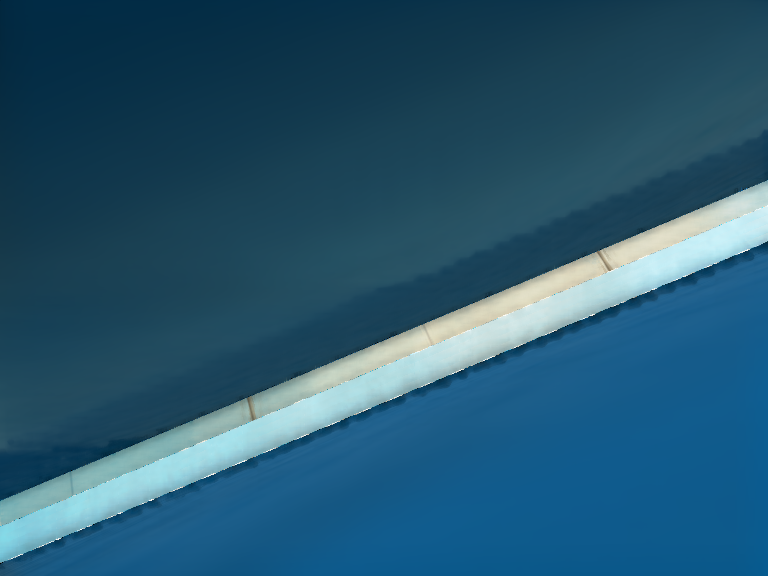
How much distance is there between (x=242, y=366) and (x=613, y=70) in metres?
0.514

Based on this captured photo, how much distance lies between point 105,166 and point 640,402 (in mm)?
173

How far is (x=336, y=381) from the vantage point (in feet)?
2.519

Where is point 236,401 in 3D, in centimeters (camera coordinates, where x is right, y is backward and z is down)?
(-34.8, -77.8, 26.8)

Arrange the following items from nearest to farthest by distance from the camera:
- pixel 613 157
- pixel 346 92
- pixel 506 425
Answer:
pixel 506 425 → pixel 346 92 → pixel 613 157

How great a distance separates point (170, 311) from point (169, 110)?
177mm

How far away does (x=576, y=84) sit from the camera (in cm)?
18.5

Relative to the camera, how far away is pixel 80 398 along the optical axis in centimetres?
34.6

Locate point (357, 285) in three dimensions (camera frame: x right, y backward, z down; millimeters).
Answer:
(-29, -355, -3)

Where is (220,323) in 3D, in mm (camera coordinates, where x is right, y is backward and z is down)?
(-151, -305, 33)

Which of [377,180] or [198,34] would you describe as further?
[377,180]

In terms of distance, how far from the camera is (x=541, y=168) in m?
0.266

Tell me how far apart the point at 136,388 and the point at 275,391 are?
40.9 cm

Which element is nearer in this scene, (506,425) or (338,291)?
(506,425)

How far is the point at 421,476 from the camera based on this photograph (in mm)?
61

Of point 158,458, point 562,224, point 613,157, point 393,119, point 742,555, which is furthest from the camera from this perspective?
point 158,458

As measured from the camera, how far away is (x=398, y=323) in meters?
0.659

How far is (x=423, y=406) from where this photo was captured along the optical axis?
8.16 inches

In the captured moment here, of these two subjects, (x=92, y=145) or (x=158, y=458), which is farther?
(x=158, y=458)

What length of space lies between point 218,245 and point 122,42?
0.114 metres

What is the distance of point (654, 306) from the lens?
232 millimetres

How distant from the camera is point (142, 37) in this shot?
93 millimetres

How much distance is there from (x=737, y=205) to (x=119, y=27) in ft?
3.770
